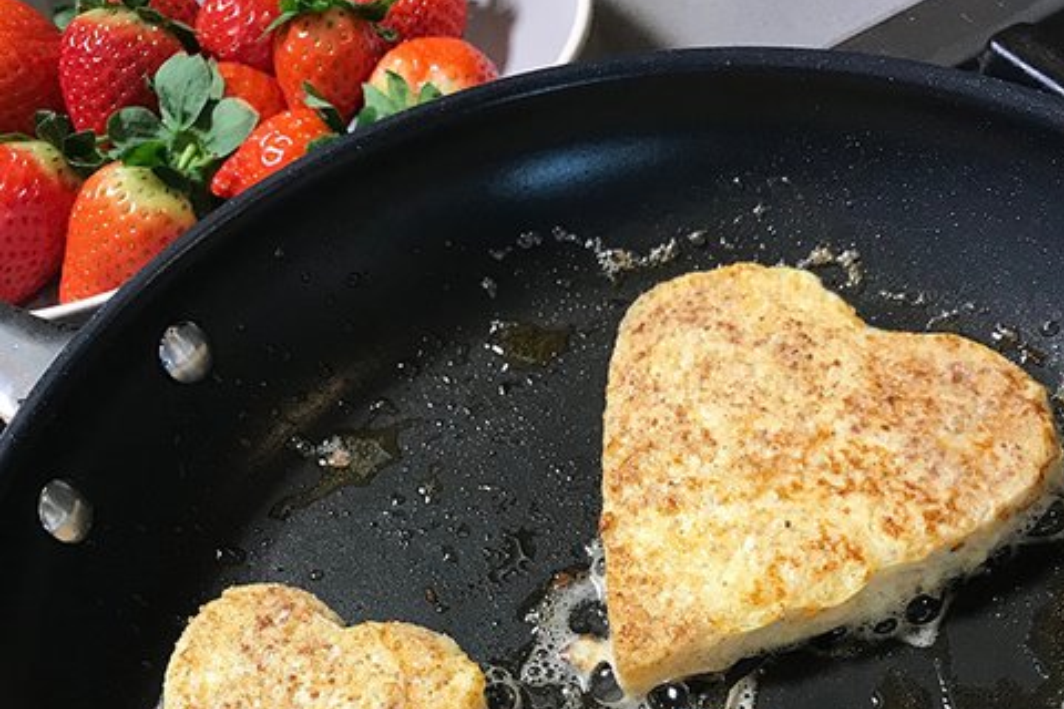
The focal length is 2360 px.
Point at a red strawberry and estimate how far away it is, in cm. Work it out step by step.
Location: (151, 176)
Opposite edges: (69, 300), (218, 72)
Apparent size = √((218 - 69)² + (300 - 72)²) = 272 px
Actual size ≈ 5.5 cm
Depth = focal length · actual size / apparent size = 2360 · 5.5 / 272 = 47.7 cm
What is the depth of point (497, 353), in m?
0.447
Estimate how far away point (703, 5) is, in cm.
53.8
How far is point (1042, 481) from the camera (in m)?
0.410
